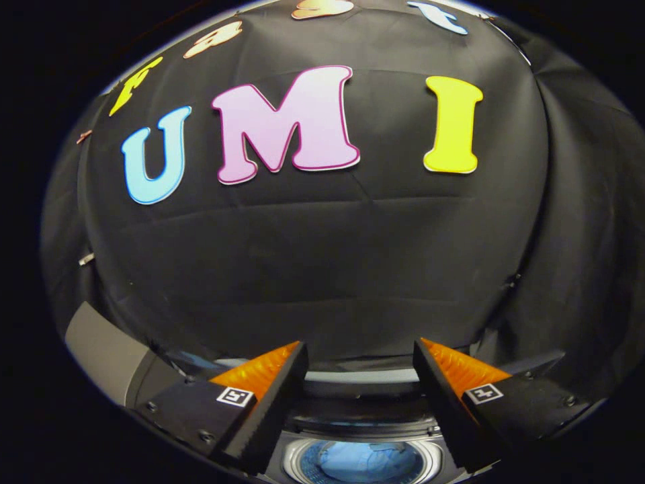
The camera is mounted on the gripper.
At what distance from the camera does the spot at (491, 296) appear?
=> approximately 583 millimeters
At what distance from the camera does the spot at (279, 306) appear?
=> approximately 669 millimeters
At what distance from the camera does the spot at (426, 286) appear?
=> approximately 583 millimeters
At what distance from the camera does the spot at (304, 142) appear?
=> approximately 449 millimeters
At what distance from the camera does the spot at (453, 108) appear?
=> approximately 358 millimeters
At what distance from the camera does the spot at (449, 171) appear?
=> approximately 438 millimeters
